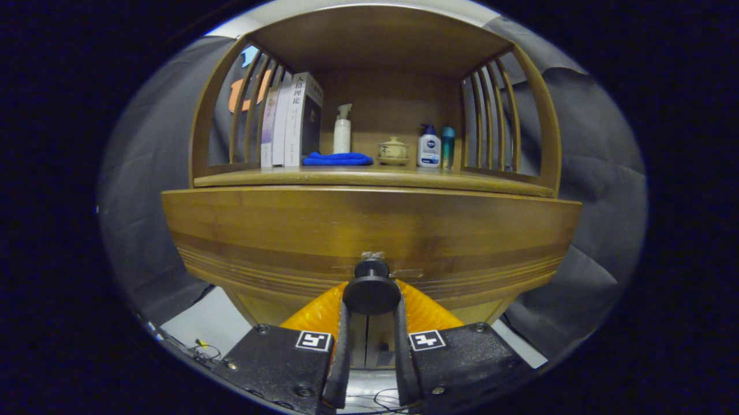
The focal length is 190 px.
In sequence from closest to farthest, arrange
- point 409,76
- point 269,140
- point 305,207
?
1. point 305,207
2. point 269,140
3. point 409,76

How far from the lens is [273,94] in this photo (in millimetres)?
301

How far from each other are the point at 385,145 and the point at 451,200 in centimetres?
31.5

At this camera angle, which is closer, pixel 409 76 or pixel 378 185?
pixel 378 185

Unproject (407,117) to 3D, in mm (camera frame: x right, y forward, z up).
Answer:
(94, 470, 308)

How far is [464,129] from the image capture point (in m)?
0.457

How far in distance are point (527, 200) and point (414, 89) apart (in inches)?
19.35

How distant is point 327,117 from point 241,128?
0.885ft

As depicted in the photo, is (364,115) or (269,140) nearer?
(269,140)

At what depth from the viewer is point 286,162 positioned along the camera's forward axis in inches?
14.11

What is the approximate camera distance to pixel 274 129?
13.08 inches

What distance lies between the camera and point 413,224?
0.570 feet

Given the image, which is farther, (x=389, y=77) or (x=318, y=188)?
(x=389, y=77)

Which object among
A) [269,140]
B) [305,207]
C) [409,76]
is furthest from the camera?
[409,76]

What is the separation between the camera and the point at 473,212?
0.566 feet

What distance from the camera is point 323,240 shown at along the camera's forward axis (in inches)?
6.94

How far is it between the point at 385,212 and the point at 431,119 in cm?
45.9

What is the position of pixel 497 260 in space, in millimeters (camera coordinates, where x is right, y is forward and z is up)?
(157, 192, -74)

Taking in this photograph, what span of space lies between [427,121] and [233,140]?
500 millimetres

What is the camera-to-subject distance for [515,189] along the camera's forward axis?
175 mm

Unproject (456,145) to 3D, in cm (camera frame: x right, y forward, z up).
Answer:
(24.8, 48.9, 22.4)

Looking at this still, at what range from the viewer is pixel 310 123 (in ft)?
1.288
